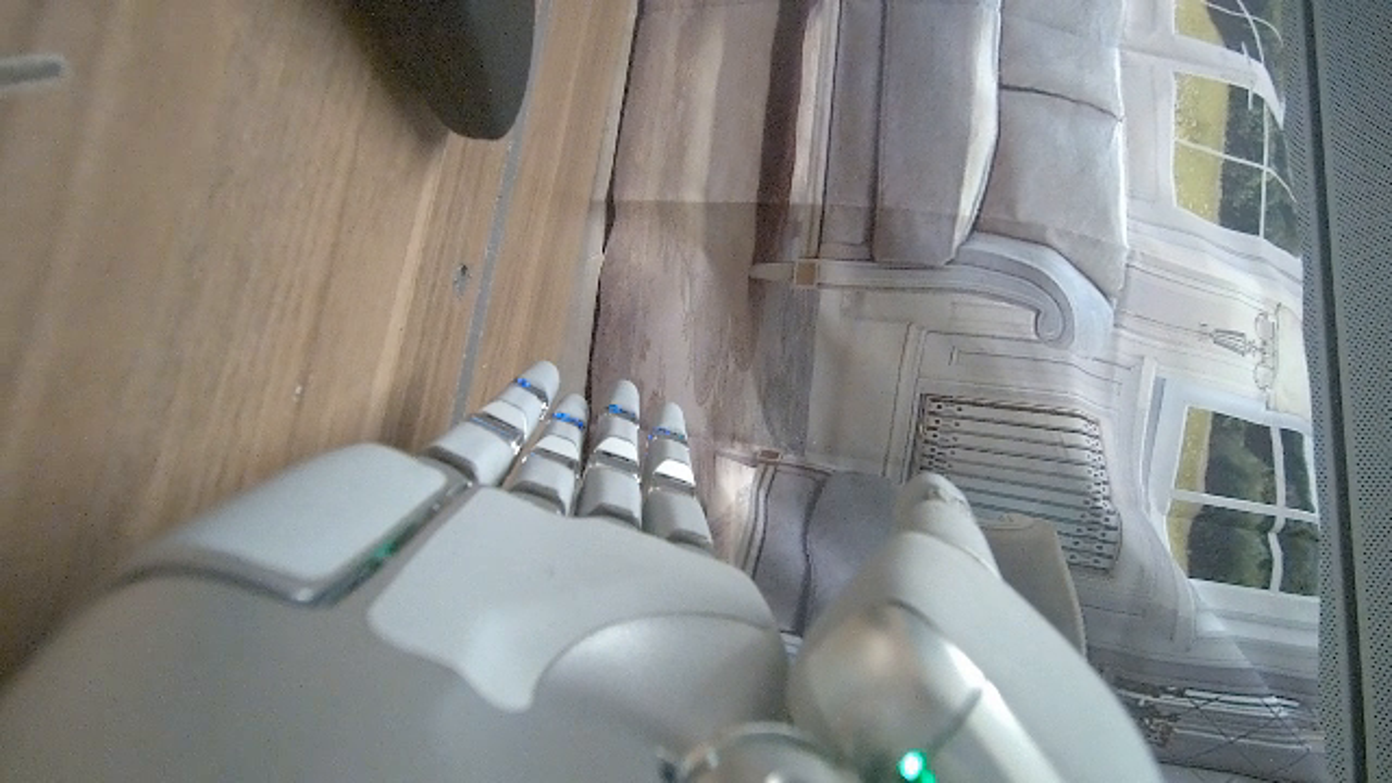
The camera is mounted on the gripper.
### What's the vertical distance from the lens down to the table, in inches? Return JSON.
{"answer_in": 3}

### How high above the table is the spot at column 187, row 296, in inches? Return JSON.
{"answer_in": 0}

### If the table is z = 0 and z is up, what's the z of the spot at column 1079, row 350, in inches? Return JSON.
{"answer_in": 20}

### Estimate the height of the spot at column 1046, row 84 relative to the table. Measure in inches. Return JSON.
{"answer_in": 18}

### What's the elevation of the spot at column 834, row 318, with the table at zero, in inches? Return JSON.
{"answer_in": 11}

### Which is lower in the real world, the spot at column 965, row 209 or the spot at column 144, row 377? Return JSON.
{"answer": "spot at column 144, row 377"}

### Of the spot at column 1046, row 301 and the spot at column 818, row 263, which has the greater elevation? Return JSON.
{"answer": "spot at column 1046, row 301"}

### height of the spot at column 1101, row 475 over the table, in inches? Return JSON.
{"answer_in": 21}

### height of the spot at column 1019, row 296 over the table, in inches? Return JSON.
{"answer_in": 17}

